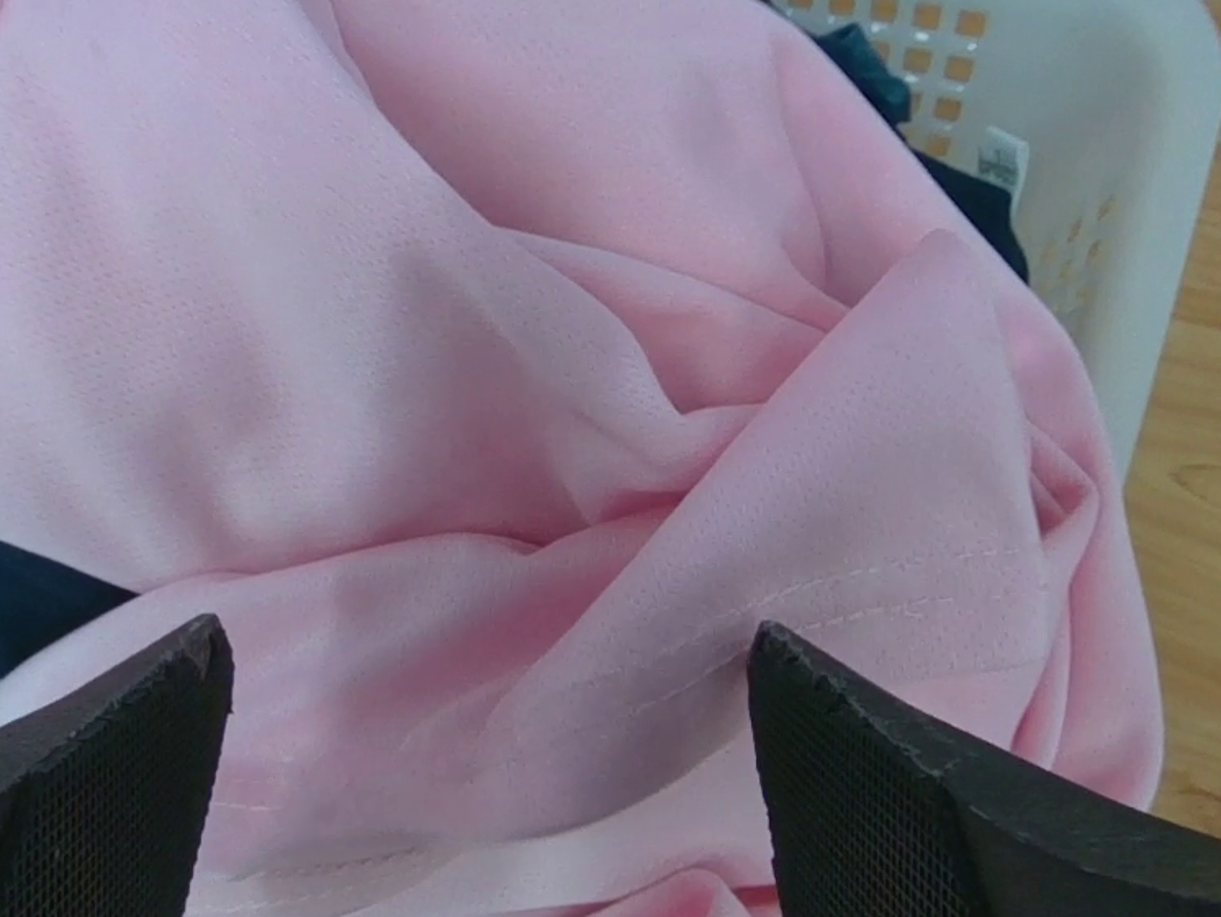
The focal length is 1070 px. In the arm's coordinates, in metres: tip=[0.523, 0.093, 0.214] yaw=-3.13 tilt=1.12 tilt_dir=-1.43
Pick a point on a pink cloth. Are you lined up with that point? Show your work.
Pink cloth: pixel (355, 266)
Going straight down, the gripper lands at: (523, 658)
Gap right in the image ≈ -0.015 m
Gap up in the image ≈ 0.051 m
Image right, in the arm's axes = (cos(yaw), sin(yaw)) = (cos(-3.13), sin(-3.13)) = (-1.000, -0.012)
Image up, in the arm's axes = (-sin(yaw), cos(yaw)) = (0.012, -1.000)
Move = gap right × image right + gap up × image up = -0.015 × (-1.000, -0.012) + 0.051 × (0.012, -1.000) = (0.016, -0.051) m
New position = tip + move = (0.523, 0.093) + (0.016, -0.051) = (0.539, 0.042) m
Length of the move = √(0.016² + (-0.051)²) = 0.053 m
Lined up (within 0.02 m)? 0.053 ≥ 0.02, so no
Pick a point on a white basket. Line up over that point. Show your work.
White basket: pixel (1046, 36)
Going straight down, the gripper lands at: (523, 658)
Gap right in the image ≈ 0.106 m
Gap up in the image ≈ 0.146 m
Image right, in the arm's axes = (cos(yaw), sin(yaw)) = (cos(-3.13), sin(-3.13)) = (-1.000, -0.012)
Image up, in the arm's axes = (-sin(yaw), cos(yaw)) = (0.012, -1.000)
Move = gap right × image right + gap up × image up = 0.106 × (-1.000, -0.012) + 0.146 × (0.012, -1.000) = (-0.104, -0.147) m
New position = tip + move = (0.523, 0.093) + (-0.104, -0.147) = (0.419, -0.054) m
Length of the move = √((-0.104)² + (-0.147)²) = 0.180 m
Already lined up (within 0.02 m)? 0.180 ≥ 0.02, so no
